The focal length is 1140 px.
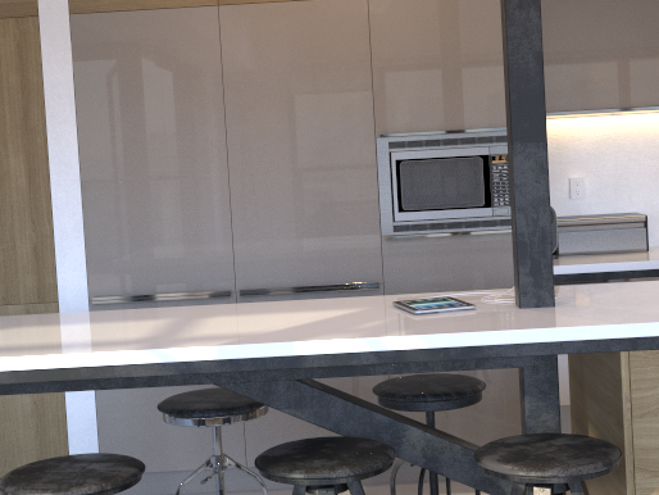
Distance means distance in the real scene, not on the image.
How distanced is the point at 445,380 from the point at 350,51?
61.1 inches

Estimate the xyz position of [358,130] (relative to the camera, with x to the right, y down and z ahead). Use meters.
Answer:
(0.12, -0.47, 4.56)

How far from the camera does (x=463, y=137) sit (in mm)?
4576

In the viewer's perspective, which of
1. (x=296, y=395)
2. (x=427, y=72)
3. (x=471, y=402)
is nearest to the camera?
(x=296, y=395)

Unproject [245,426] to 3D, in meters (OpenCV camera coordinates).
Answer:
(-0.34, 0.73, 4.68)

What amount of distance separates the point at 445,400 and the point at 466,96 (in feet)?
5.08

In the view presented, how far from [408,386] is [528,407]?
456mm

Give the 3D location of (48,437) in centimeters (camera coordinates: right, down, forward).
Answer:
(-115, 78, 472)

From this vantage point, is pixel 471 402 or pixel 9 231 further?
pixel 9 231

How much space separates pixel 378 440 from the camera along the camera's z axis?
324 centimetres

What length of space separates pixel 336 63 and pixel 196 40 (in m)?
0.57

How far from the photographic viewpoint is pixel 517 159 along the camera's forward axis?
3158 millimetres

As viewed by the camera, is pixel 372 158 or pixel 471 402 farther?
pixel 372 158

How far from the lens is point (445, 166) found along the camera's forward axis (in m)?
4.57

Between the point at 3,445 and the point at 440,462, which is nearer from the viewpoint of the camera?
the point at 440,462

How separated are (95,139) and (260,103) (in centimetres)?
69

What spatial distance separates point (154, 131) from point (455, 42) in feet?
4.15

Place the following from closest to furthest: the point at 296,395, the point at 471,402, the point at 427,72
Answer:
1. the point at 296,395
2. the point at 471,402
3. the point at 427,72

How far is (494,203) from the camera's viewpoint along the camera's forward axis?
457cm

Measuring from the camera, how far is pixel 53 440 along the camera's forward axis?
4.72 meters

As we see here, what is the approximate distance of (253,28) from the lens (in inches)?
179

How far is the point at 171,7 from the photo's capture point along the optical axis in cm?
455

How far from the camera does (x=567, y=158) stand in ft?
16.9
